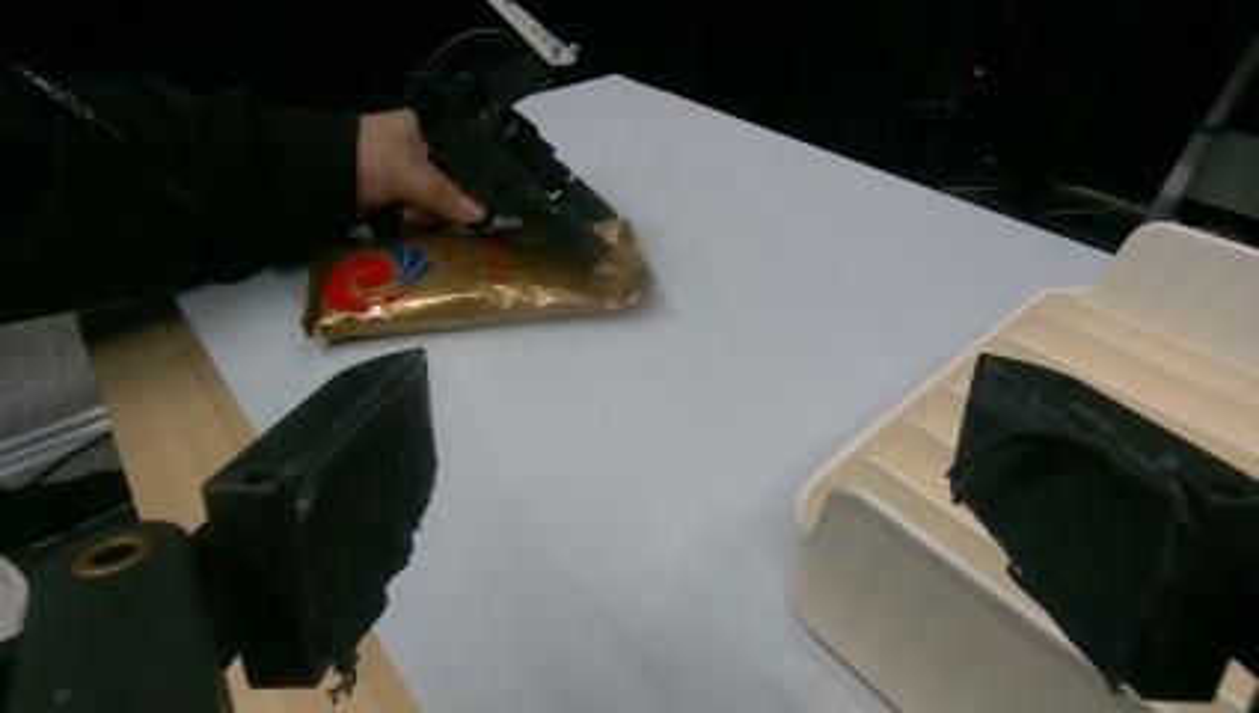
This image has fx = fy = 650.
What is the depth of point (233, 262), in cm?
38.6
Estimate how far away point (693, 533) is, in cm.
26.2
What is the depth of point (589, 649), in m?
0.224
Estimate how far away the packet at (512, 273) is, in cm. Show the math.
Real size ≈ 19.1 cm
Endpoints: (309, 293), (646, 260)
Apparent size = sqrt((646 - 309)^2 + (293 - 260)^2) = 339 px
Distance = focal length * real size / apparent size = 650 * 19.1 / 339 = 36.6 cm
